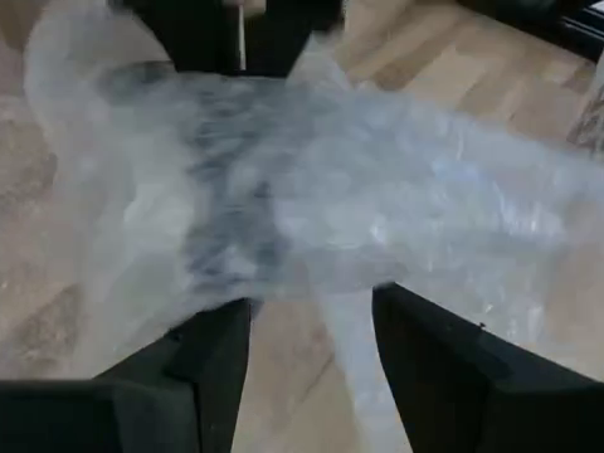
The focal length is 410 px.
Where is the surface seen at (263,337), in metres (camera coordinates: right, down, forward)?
(-0.021, 0.060, 0.217)

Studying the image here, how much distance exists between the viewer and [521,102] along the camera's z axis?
0.383 metres

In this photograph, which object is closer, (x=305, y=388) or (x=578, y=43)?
(x=305, y=388)

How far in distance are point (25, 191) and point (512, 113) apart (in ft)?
1.276

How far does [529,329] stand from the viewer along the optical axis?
0.244 m

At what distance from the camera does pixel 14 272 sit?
0.214 meters

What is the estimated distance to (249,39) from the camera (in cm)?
13.0

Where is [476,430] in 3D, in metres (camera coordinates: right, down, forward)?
(0.026, 0.031, 0.062)

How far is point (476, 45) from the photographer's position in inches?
17.09

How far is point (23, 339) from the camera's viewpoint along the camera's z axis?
195 millimetres

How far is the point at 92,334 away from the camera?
202 millimetres

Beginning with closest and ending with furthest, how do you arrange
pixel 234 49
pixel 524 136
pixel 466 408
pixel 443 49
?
pixel 466 408
pixel 234 49
pixel 524 136
pixel 443 49

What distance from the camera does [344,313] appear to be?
0.232 meters

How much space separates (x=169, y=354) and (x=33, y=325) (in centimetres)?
18.3

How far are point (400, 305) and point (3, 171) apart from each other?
274 millimetres

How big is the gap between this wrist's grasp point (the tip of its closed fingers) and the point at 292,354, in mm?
115

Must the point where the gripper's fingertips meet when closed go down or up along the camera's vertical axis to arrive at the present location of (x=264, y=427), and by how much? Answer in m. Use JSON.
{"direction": "down", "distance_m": 0.076}

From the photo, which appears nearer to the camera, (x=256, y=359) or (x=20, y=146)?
(x=256, y=359)

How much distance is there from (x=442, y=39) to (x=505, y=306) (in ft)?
0.994

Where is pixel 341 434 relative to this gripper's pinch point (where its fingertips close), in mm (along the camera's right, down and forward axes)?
(15, 80, 86)

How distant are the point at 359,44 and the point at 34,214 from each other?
32.2 centimetres

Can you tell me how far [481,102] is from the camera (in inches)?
14.68

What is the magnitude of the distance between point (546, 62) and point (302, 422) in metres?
0.436

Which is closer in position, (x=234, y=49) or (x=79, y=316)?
(x=234, y=49)

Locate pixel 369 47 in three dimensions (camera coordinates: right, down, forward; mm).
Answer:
(65, -175, 401)

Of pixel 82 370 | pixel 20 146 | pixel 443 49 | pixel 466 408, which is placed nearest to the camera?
pixel 466 408

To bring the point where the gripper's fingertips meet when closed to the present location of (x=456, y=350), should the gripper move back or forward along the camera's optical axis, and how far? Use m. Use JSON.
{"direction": "back", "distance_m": 0.041}
